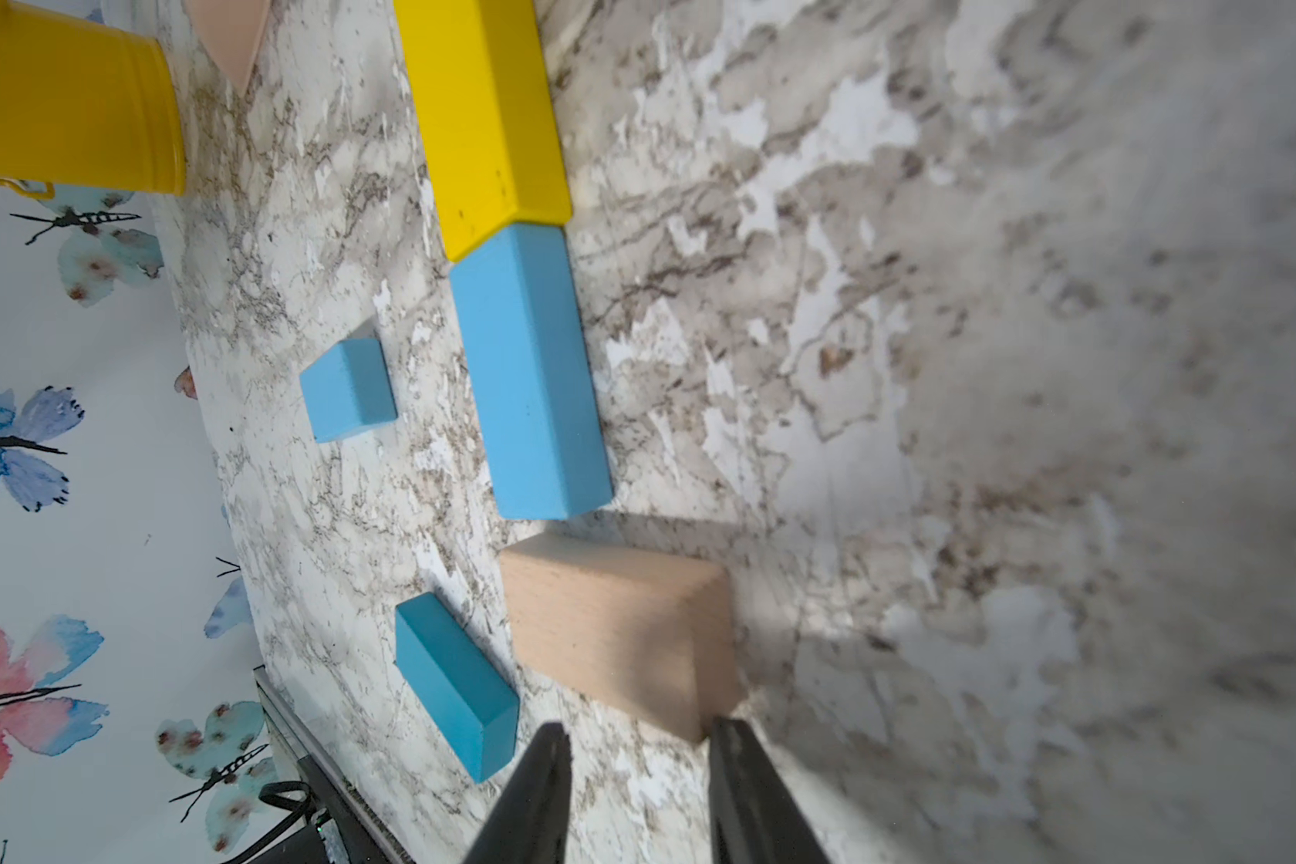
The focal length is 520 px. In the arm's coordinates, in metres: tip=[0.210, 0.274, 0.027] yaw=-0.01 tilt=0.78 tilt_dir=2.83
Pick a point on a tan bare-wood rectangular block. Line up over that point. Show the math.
Tan bare-wood rectangular block: at (620, 634)
Going straight down, the gripper lands at: (659, 731)
Error right in the picture ≈ -0.010 m
Error up in the picture ≈ 0.016 m
Picture right, in the arm's axes = (cos(yaw), sin(yaw)) = (cos(-0.01), sin(-0.01)) = (1.000, -0.010)
Picture up, in the arm's axes = (-sin(yaw), cos(yaw)) = (0.010, 1.000)
Move = error right · picture right + error up · picture up = -0.010 · (1.000, -0.010) + 0.016 · (0.010, 1.000) = (-0.010, 0.016) m
New position = tip + move = (0.210, 0.274) + (-0.010, 0.016) = (0.200, 0.290) m
Length of the move = √((-0.010)² + 0.016²) = 0.019 m
Lined up to begin with (within 0.02 m)? 0.019 < 0.02, so yes
